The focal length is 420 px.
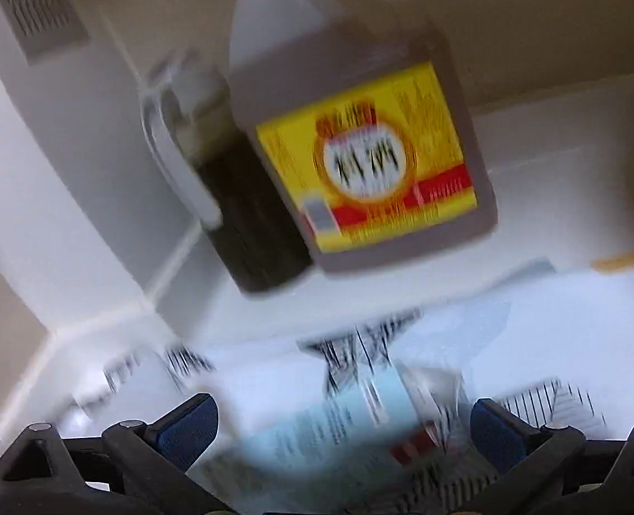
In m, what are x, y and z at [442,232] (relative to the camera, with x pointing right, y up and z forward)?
(0.083, 0.017, 0.268)

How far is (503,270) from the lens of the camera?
0.793 feet

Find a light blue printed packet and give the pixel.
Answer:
(327, 426)

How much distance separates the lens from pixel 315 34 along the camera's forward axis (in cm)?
21.4

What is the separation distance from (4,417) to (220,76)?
335 millimetres

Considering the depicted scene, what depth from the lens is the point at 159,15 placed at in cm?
31.0

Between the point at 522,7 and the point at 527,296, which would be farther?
the point at 522,7

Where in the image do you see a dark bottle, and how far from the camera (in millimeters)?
(238,197), 285 millimeters

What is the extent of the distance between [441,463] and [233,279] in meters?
0.27

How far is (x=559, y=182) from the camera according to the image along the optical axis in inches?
11.08

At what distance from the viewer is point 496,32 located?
11.02 inches

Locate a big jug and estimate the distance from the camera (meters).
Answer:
(366,153), 0.242 meters

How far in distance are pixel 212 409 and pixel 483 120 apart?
30.4cm

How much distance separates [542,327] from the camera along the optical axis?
0.16 m

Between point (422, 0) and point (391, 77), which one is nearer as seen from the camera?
point (391, 77)

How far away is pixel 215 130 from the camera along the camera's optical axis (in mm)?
273

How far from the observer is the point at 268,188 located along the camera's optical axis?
0.29 meters

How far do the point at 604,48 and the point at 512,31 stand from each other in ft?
0.29

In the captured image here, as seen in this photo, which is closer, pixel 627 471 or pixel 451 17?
pixel 627 471

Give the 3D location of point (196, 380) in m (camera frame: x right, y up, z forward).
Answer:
(-0.082, -0.080, 0.262)
